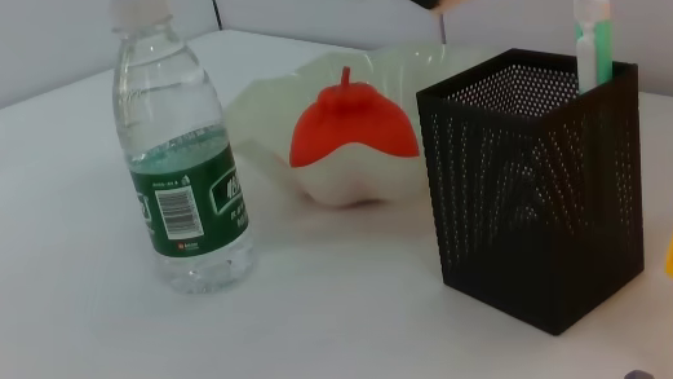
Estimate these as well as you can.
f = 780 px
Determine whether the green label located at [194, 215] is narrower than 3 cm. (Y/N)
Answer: N.
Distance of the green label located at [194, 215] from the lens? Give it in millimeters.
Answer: The depth of the green label located at [194, 215] is 434 mm.
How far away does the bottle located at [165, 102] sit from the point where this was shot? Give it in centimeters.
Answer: The estimated depth of the bottle located at [165, 102] from the camera is 42.2 cm.
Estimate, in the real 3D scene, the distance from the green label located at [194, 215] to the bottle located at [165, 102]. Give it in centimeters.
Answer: Going straight from the green label located at [194, 215] to the bottle located at [165, 102] covers 6.5 cm.
